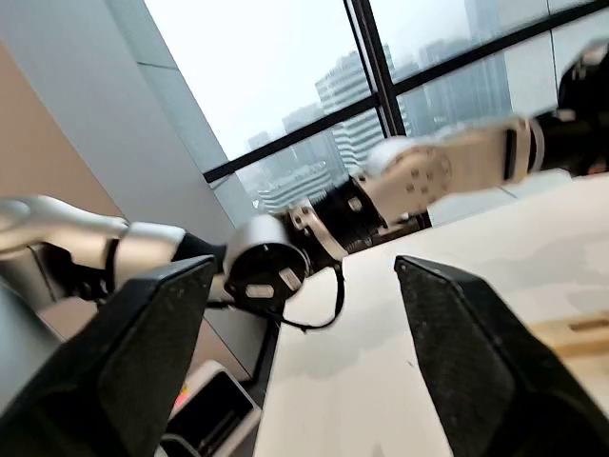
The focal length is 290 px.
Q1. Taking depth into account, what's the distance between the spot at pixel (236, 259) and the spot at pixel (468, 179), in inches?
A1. Straight line: 7.9 inches.

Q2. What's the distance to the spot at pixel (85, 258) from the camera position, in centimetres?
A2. Close to 24.0 centimetres.

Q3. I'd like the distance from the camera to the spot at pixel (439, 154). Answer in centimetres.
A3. 22.7 centimetres from the camera.

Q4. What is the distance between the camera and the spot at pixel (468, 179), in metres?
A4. 0.237 metres.

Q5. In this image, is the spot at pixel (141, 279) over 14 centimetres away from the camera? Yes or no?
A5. no

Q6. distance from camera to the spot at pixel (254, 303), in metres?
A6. The camera is 0.253 metres from the spot at pixel (254, 303).

